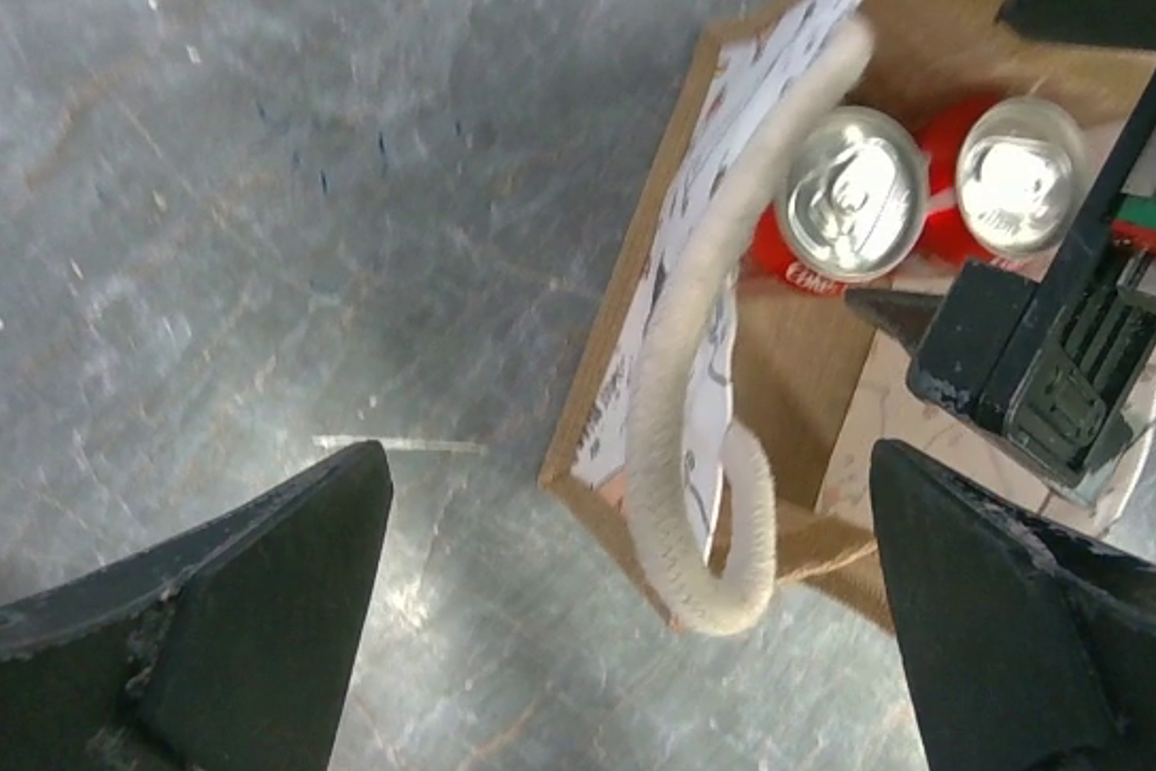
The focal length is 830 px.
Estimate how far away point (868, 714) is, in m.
0.406
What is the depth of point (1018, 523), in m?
0.101
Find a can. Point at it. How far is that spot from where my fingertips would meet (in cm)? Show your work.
Where the fingertips would meet: at (624, 454), depth ≈ 14.9 cm
Can: at (840, 226), depth ≈ 26.3 cm
Forward = object depth − fingertip depth = 26.3 − 14.9 = 11.4 cm
Right of the fingertips ≈ 6.7 cm
Down from the fingertips ≈ -5.7 cm
Distance = √(forward² + right² + down²) = √(11.4² + 6.7² + (-5.7)²) = 14.4 cm
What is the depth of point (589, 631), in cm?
36.7
